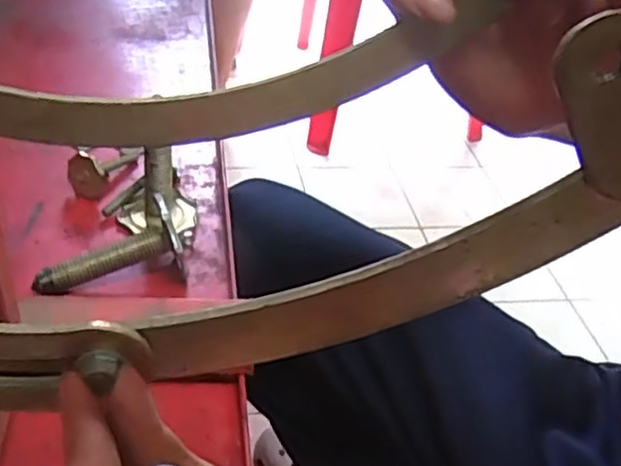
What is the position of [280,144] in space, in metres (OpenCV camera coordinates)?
(-0.072, -0.189, 1.488)

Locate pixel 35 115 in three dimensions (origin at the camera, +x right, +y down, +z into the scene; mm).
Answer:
(-106, -45, 254)

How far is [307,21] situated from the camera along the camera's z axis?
1943 millimetres

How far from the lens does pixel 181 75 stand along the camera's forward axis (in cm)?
66.6

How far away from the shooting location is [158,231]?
1.400 ft

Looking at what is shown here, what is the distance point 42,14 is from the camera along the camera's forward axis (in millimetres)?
739

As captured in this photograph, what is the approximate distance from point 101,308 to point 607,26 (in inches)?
11.83

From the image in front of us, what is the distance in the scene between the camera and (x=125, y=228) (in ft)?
1.556

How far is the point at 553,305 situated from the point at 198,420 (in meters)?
1.021

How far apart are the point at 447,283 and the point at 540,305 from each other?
115.0 cm

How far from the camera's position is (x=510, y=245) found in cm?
16.7

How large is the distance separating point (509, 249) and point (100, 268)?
309 mm

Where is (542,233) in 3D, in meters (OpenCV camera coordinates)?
(0.053, 0.001, 0.166)

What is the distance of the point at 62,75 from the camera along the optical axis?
645 millimetres

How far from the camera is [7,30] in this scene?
0.699m

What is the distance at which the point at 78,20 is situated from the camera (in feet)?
2.416
